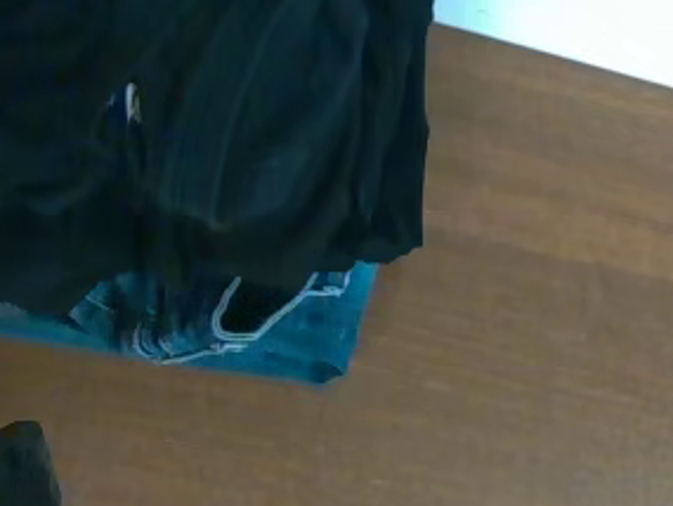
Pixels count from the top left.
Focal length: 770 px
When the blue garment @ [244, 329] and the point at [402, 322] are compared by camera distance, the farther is the point at [402, 322].
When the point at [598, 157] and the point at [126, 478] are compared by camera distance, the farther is the point at [598, 157].
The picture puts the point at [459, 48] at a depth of 532 mm.
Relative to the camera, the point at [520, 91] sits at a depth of 529 mm.
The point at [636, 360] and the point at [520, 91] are 201 mm apart.
